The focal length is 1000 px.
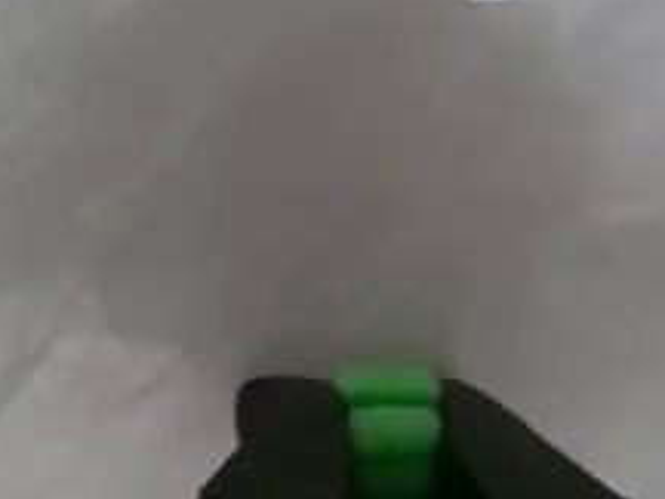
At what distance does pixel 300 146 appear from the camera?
0.329ft

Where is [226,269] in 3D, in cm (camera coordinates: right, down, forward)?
(-1.1, 0.2, 10.4)

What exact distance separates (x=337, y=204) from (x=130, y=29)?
1.07 inches

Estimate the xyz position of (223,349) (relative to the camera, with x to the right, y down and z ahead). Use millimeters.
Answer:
(-12, 11, 107)

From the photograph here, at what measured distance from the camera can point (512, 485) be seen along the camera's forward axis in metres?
0.08

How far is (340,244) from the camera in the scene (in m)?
0.10

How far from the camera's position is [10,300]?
10.2 centimetres

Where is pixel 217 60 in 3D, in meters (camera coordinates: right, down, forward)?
(-0.011, -0.018, 0.096)

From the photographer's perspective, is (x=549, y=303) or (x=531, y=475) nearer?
(x=531, y=475)

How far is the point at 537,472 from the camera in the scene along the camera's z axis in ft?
0.26

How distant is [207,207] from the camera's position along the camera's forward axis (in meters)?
0.10

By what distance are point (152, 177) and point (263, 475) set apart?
36 millimetres

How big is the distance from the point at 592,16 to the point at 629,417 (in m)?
0.05

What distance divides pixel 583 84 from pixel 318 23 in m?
0.03

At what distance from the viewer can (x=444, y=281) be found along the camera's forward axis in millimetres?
107

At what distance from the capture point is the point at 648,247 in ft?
0.35

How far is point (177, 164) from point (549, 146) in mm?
38

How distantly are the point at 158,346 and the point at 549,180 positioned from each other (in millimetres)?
45

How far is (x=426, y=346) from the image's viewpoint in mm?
109

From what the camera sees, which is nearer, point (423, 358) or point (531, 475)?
point (531, 475)

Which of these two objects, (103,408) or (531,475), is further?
(103,408)
